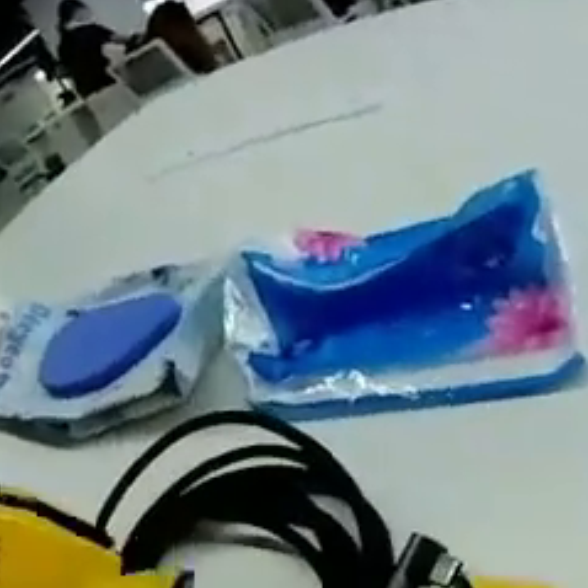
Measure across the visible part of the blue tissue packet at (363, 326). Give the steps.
Real size ≈ 13.0 cm
Opposite edges: (237, 360), (563, 274)
Size in pixels = √((563 - 237)² + (360 - 274)²) = 337 px
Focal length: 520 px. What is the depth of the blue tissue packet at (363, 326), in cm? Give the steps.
Distance = focal length · real size / size in pixels = 520 · 13.0 / 337 = 20.1 cm
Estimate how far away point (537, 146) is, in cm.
27.1
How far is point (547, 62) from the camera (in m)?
0.366
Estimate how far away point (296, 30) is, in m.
2.410
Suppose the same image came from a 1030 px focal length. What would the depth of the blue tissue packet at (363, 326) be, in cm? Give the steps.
Distance = focal length · real size / size in pixels = 1030 · 13.0 / 337 = 39.7 cm
